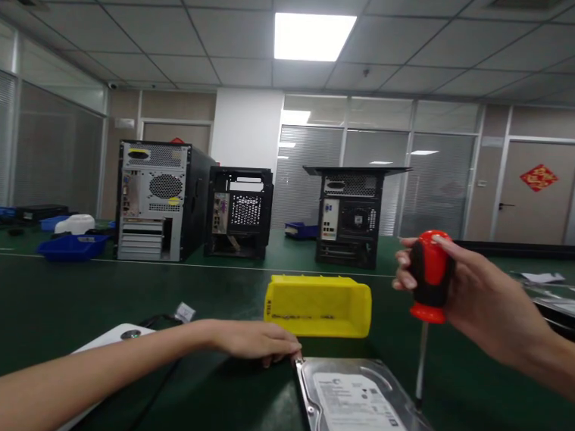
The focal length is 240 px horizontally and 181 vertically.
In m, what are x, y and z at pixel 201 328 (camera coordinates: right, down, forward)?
(-0.085, 0.145, 0.240)

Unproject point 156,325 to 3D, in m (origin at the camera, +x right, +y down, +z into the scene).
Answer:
(-0.190, 0.209, 0.350)

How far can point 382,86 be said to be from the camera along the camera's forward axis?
2702 millimetres

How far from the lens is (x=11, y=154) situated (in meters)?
2.164

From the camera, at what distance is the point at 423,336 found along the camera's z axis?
0.245m

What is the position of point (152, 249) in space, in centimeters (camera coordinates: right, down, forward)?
(-37.4, 12.6, 64.1)

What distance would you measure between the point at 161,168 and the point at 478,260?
2.137 ft

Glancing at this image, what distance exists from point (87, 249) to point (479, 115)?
16.439 feet

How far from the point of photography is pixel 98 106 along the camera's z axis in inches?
120.62

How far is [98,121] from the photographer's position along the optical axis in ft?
10.445

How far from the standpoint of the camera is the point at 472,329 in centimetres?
22.5

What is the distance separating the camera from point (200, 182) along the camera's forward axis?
69.0 centimetres

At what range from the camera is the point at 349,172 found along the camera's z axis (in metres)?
0.704

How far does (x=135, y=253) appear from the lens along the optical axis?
640 millimetres
